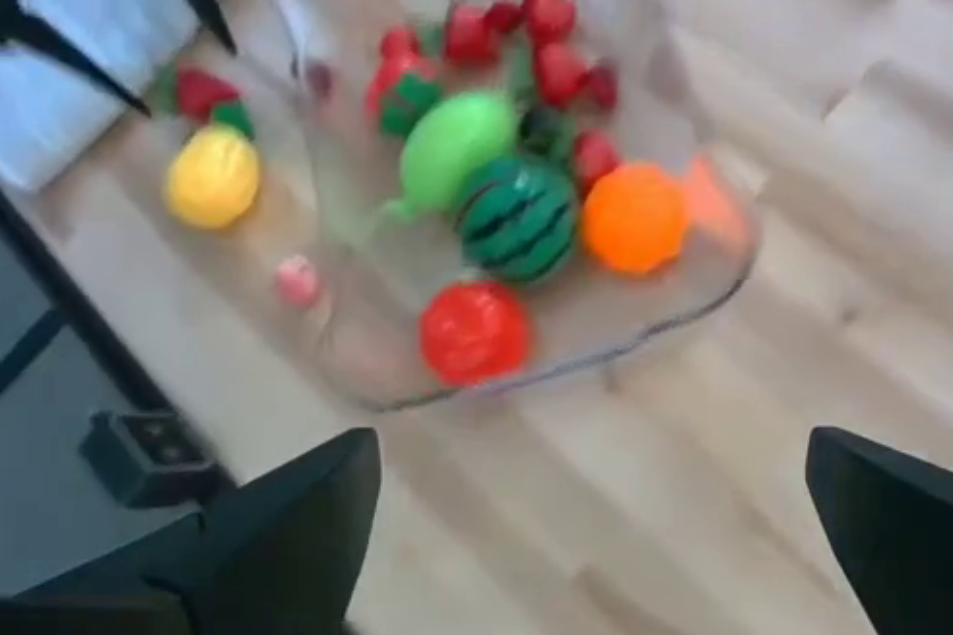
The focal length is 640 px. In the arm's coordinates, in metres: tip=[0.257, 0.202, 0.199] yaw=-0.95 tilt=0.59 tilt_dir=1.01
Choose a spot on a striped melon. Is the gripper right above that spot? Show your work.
Striped melon: pixel (519, 206)
Going straight down, the gripper lands at: (679, 455)
Error right in the image ≈ -0.064 m
Error up in the image ≈ 0.111 m
Image right, in the arm's axes = (cos(yaw), sin(yaw)) = (cos(-0.95), sin(-0.95)) = (0.582, -0.813)
Image up, in the arm's axes = (-sin(yaw), cos(yaw)) = (0.813, 0.582)
Move = error right × image right + error up × image up = -0.064 × (0.582, -0.813) + 0.111 × (0.813, 0.582) = (0.053, 0.117) m
Target = tip + move = (0.257, 0.202) + (0.053, 0.117) = (0.310, 0.319) m
Distance to move = √(0.053² + 0.117²) = 0.128 m
Lined up (within 0.02 m)? 0.128 ≥ 0.02, so no
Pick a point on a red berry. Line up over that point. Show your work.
Red berry: pixel (402, 41)
Going straight down, the gripper lands at: (679, 455)
Error right in the image ≈ -0.146 m
Error up in the image ≈ 0.234 m
Image right, in the arm's axes = (cos(yaw), sin(yaw)) = (cos(-0.95), sin(-0.95)) = (0.582, -0.813)
Image up, in the arm's axes = (-sin(yaw), cos(yaw)) = (0.813, 0.582)
Move = error right × image right + error up × image up = -0.146 × (0.582, -0.813) + 0.234 × (0.813, 0.582) = (0.105, 0.255) m
Target = tip + move = (0.257, 0.202) + (0.105, 0.255) = (0.362, 0.457) m
Distance to move = √(0.105² + 0.255²) = 0.276 m
Lined up before the move (within 0.02 m)? 0.276 ≥ 0.02, so no
